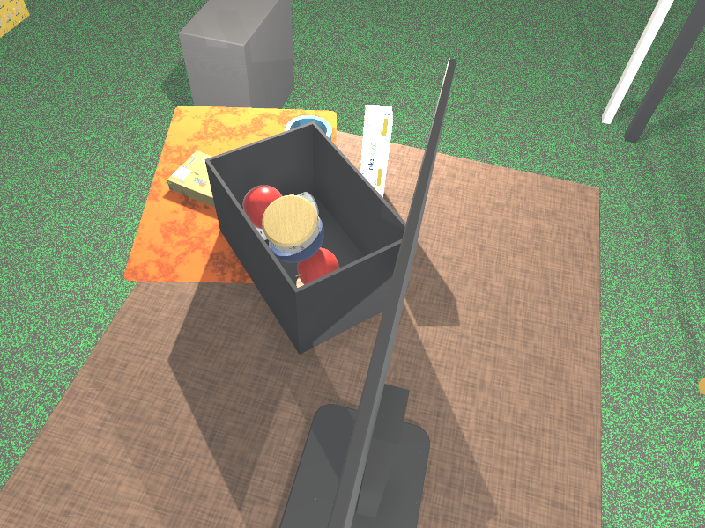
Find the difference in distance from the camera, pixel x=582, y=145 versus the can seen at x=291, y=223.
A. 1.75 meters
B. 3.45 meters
A. 1.75 meters
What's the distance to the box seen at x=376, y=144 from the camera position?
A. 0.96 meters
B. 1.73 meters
A. 0.96 meters
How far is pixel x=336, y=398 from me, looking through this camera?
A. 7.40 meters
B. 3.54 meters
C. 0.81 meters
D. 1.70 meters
C. 0.81 meters
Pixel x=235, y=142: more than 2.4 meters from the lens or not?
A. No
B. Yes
A. No
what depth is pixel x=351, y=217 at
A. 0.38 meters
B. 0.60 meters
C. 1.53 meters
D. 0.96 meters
D. 0.96 meters
